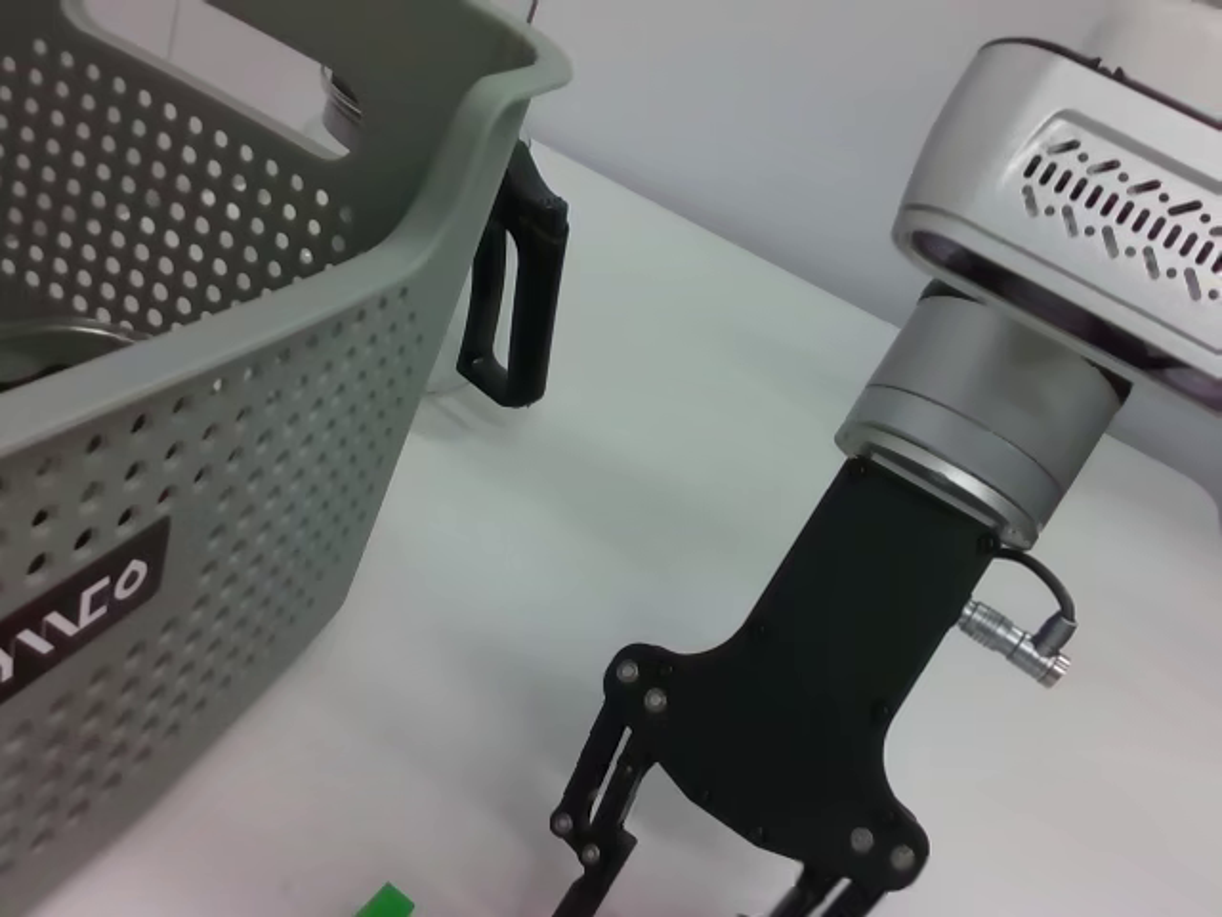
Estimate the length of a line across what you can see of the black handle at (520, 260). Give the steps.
Physical size ≈ 10.1 cm
Opposite edges: (497, 401), (536, 165)
Size in pixels = √((536 − 497)² + (401 − 165)²) = 239 px
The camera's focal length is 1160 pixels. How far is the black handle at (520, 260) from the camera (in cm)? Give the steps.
Depth = focal length × physical size / size in pixels = 1160 × 10.1 / 239 = 49.0 cm
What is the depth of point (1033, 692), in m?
0.505
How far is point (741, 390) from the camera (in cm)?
66.0
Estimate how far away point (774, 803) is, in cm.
26.6
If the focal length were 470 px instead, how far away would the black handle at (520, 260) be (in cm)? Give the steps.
Depth = focal length × physical size / size in pixels = 470 × 10.1 / 239 = 19.9 cm
